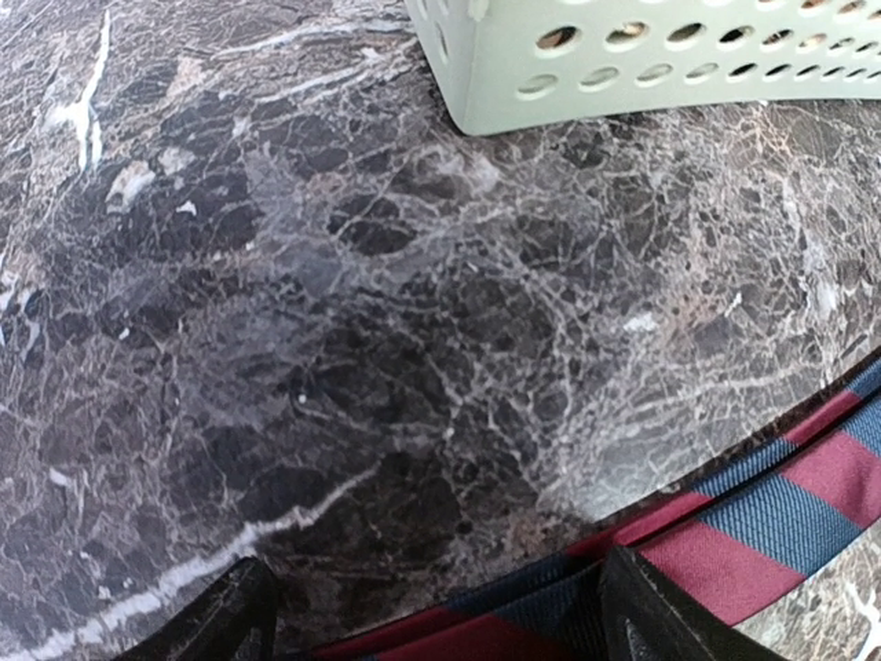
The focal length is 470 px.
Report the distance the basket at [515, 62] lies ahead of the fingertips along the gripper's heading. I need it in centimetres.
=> 3 cm more.
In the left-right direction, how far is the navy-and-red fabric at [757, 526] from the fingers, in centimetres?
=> About 8 cm right.
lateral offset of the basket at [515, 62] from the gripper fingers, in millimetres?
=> Probably 13 mm right.
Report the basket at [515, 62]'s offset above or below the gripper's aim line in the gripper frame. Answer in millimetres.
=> The gripper should go 101 mm up.
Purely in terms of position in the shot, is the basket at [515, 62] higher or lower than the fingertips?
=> The basket at [515, 62] is higher in the shot.
